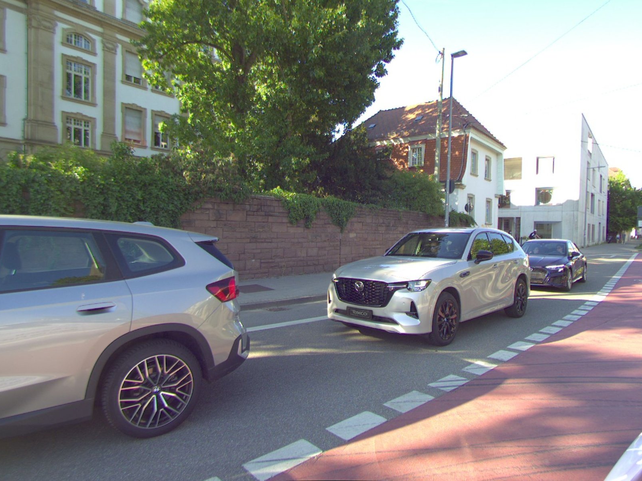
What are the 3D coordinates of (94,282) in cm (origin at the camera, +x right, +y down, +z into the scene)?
(-160, 29, 289)

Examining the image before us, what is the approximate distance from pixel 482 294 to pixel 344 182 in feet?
41.2

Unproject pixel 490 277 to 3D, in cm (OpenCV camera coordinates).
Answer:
(281, 59, 650)

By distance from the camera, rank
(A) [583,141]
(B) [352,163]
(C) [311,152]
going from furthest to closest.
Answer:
(A) [583,141]
(B) [352,163]
(C) [311,152]

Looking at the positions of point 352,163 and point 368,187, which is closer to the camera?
point 368,187

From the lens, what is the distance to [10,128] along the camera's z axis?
2534 cm

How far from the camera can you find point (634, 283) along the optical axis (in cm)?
1188

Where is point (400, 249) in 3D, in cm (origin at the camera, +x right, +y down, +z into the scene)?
(149, 16, 744)

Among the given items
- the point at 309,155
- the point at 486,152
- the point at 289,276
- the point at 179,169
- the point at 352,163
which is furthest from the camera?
the point at 486,152

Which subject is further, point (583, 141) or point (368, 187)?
point (583, 141)

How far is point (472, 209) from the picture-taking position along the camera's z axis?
27.6 metres

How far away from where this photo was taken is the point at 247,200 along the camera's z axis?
11489 mm

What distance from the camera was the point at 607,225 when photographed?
200 feet

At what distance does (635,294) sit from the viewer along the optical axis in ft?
32.6

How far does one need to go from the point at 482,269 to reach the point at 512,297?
4.49 feet

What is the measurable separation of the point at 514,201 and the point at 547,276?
125ft

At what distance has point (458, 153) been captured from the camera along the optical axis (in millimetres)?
25565

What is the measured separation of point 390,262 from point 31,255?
13.8 ft

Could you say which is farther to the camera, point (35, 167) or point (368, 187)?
point (368, 187)

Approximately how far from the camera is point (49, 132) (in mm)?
26108

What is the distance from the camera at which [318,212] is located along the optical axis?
1362 cm

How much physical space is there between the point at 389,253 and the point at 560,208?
139 feet

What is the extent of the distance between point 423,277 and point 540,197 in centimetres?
4443
